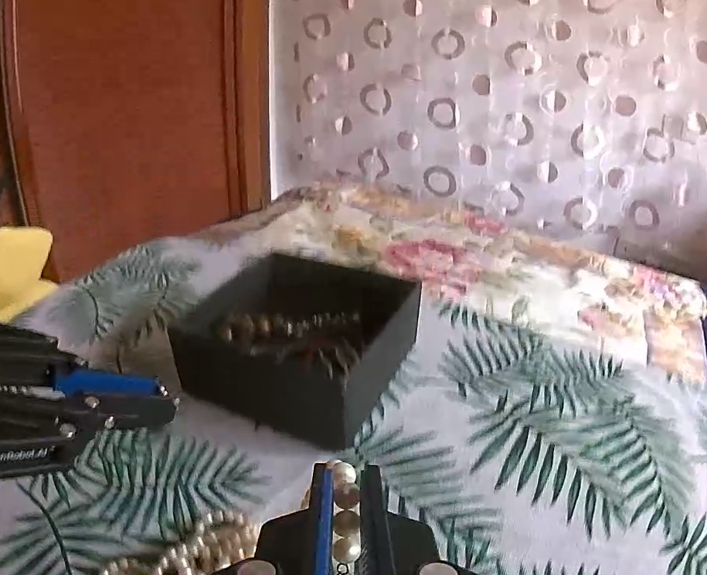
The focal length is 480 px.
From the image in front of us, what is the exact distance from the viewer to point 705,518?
0.21 meters

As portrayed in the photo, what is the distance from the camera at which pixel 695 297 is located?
1092 mm

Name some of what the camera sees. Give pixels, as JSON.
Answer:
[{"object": "box", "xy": [303, 352]}, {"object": "pearl necklace", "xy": [347, 522]}]

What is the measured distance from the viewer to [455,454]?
10.43 inches

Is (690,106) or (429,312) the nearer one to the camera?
(429,312)

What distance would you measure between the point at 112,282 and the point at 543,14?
1.93 m

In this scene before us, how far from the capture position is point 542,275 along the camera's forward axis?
1.16 metres

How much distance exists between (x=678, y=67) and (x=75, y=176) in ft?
6.83

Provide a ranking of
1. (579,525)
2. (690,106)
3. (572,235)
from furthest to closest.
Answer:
1. (572,235)
2. (690,106)
3. (579,525)

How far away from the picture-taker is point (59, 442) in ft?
0.50

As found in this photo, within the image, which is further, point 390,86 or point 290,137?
point 290,137

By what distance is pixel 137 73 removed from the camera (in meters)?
1.00

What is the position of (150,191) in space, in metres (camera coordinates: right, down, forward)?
(-0.522, -0.265, 1.148)

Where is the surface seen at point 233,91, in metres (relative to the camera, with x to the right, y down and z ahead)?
(-0.353, -0.603, 1.329)

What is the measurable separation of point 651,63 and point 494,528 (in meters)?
2.00

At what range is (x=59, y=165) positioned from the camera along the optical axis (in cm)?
87.2

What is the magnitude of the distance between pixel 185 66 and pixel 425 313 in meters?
1.09

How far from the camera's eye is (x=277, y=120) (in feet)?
7.73
